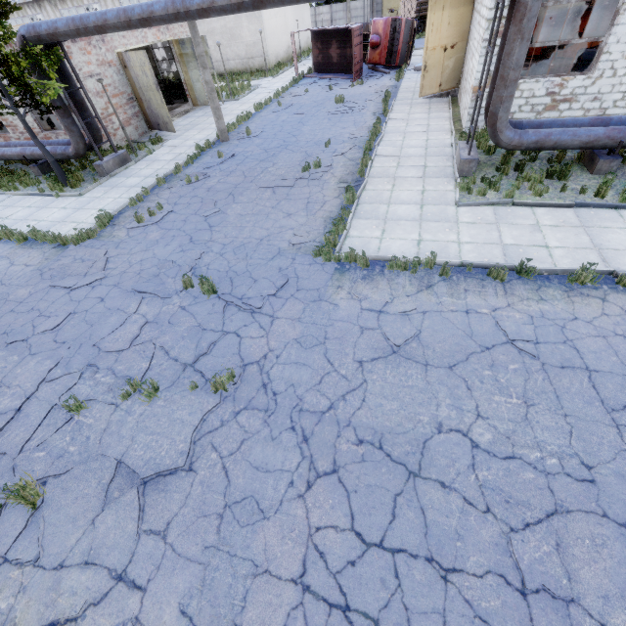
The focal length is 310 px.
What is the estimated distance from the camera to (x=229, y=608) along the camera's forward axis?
3.67 m

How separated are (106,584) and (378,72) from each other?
32450 millimetres

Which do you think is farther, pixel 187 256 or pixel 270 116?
pixel 270 116

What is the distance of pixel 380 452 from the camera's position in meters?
4.71

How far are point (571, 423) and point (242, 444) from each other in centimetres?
506

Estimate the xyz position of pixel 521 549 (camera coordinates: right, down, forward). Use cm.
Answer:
(249, 281, 373)

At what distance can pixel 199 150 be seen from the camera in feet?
52.0

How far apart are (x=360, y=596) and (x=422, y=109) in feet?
66.8

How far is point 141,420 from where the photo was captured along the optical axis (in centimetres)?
553

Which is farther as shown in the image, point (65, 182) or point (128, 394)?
point (65, 182)

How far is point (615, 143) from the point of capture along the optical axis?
30.0 ft

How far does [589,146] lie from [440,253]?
631cm

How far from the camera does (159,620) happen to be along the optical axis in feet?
12.0

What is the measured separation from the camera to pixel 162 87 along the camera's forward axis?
25219 millimetres

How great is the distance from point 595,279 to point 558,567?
5.58 metres

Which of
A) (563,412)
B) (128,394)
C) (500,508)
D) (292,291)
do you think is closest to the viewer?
(500,508)

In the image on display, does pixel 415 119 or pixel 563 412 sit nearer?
pixel 563 412

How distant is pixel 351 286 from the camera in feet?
24.4

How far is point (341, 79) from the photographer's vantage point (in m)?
25.1

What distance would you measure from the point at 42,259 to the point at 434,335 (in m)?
11.9

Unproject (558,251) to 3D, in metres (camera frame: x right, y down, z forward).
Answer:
(5.86, -1.46, 7.49)

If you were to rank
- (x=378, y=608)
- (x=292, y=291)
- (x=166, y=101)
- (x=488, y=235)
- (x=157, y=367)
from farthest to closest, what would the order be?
(x=166, y=101)
(x=488, y=235)
(x=292, y=291)
(x=157, y=367)
(x=378, y=608)

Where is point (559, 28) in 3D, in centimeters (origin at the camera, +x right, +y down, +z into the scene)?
(1550, -1783, 1964)
